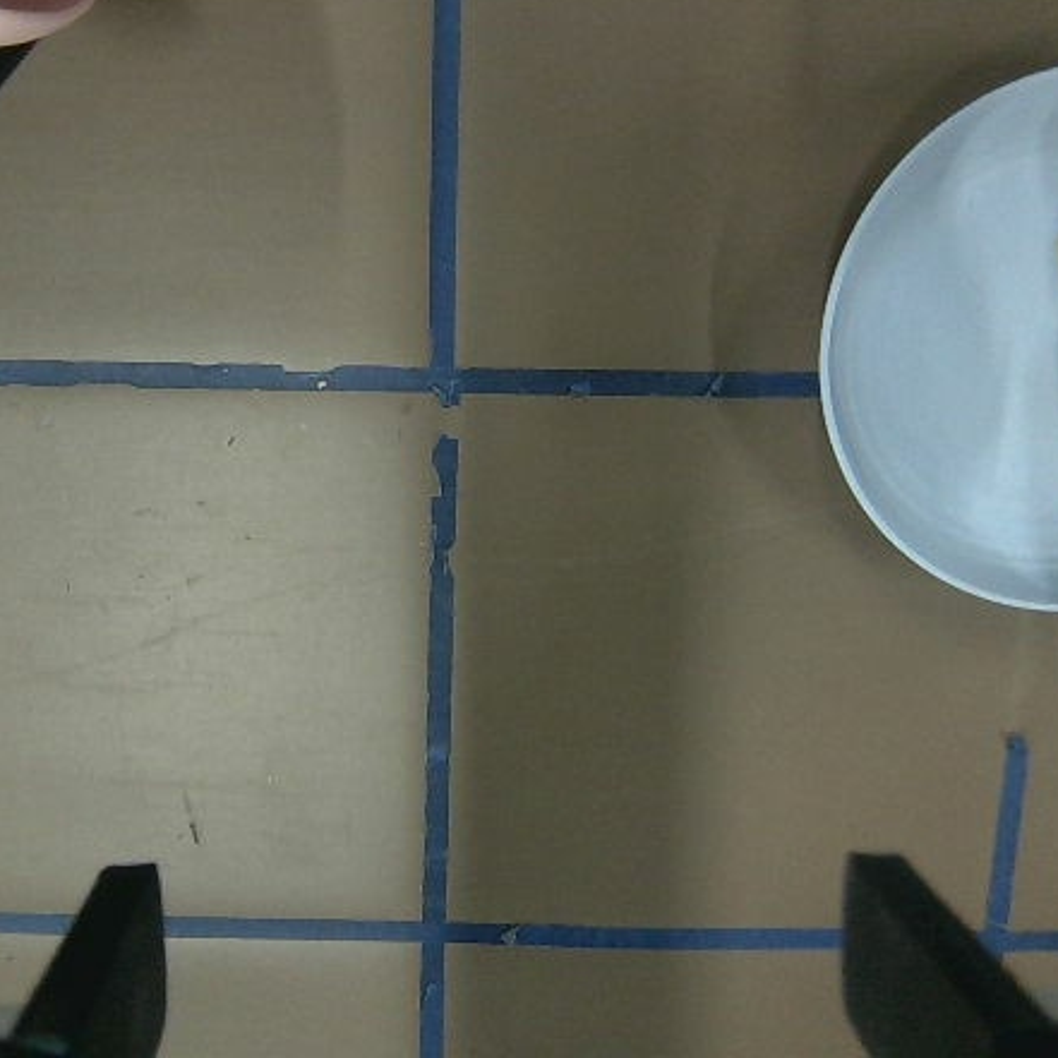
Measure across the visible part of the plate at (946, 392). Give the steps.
True span ≈ 18.2 cm
Opposite edges: (981, 596), (999, 90)
Apparent span = √((999 − 981)² + (596 − 90)²) = 506 px
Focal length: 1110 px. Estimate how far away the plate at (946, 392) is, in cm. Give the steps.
Depth = focal length × true span / apparent span = 1110 × 18.2 / 506 = 39.9 cm
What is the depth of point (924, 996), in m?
0.122
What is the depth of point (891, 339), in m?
0.421
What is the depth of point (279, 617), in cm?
45.1
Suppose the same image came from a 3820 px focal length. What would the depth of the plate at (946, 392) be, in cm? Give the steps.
Depth = focal length × true span / apparent span = 3820 × 18.2 / 506 = 137.4 cm
